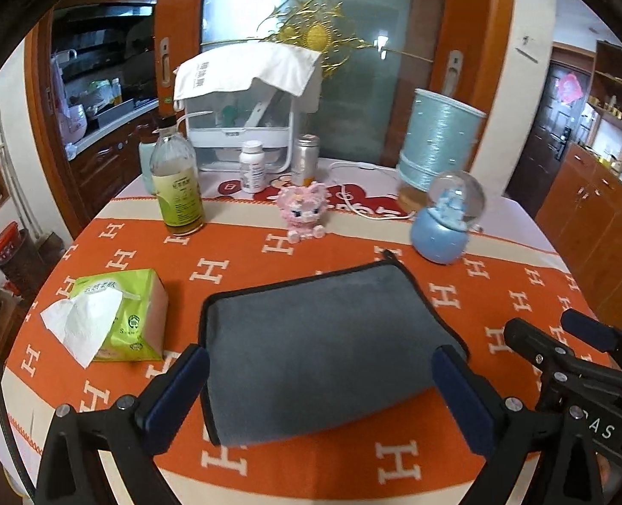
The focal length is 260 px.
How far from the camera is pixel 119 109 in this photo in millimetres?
1128

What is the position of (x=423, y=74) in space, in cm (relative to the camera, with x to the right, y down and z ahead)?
(28.8, -47.5, 52.8)

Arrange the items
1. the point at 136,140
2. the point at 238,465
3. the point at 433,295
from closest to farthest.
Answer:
the point at 238,465, the point at 433,295, the point at 136,140

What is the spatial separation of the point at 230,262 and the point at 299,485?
30.2 centimetres

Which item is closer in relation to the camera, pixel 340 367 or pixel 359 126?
pixel 340 367

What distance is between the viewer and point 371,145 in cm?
70.7

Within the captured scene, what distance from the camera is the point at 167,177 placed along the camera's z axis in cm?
32.9

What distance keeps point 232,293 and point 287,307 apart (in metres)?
0.072

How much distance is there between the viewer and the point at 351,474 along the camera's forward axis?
18.1 centimetres

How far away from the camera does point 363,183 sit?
0.593m

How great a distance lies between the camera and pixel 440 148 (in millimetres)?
396

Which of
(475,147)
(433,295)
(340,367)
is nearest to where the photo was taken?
(340,367)

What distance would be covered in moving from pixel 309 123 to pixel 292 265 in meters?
0.478

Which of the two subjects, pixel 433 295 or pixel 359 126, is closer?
pixel 433 295

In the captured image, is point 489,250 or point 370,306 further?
point 489,250

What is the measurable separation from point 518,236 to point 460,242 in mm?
320

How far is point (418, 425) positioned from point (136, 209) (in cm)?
61.1

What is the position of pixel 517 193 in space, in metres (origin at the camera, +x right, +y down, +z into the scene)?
(2.449, -0.762, 2.385)

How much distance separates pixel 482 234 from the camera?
49.1cm

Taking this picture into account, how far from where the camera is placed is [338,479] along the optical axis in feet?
0.581

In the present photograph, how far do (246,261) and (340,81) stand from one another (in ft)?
1.724

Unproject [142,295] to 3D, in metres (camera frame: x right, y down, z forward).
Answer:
(-0.187, 0.044, 0.245)

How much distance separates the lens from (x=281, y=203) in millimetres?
386
